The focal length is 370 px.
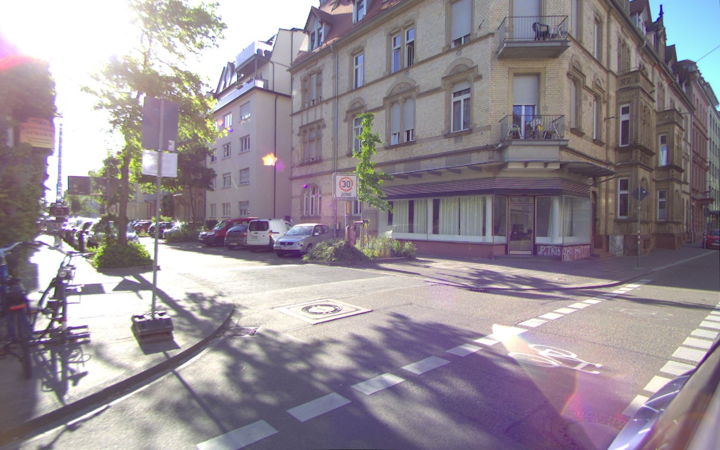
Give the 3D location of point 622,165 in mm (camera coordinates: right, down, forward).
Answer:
(13951, -2792, 19413)

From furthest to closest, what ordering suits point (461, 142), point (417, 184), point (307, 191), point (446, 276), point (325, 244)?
point (307, 191) → point (417, 184) → point (461, 142) → point (325, 244) → point (446, 276)

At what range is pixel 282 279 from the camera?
921 cm

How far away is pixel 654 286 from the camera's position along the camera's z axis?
9.43m

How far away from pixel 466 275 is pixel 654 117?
18150mm

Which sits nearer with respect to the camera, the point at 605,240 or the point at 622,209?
the point at 605,240

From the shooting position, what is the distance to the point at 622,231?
19.4m

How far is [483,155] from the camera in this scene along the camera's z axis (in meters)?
15.7

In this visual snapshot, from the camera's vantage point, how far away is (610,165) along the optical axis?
16016 mm

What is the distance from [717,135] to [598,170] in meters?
46.2

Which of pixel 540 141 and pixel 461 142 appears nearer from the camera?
pixel 540 141

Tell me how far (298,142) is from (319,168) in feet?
11.1

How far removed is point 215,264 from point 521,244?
14.9m

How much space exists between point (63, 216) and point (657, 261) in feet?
158

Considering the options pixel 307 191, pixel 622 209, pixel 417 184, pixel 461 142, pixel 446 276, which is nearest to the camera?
pixel 446 276

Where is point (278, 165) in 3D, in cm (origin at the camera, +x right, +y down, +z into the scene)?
(-689, -474, 3353)

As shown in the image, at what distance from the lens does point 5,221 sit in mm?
7052

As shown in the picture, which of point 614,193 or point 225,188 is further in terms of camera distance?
point 225,188

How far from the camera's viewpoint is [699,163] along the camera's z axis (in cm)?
3764

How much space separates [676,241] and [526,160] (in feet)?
60.6

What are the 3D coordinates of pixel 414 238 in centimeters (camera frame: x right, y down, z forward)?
(295, 85, 1836)

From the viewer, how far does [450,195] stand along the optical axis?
16748 millimetres

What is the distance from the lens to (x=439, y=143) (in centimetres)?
1747
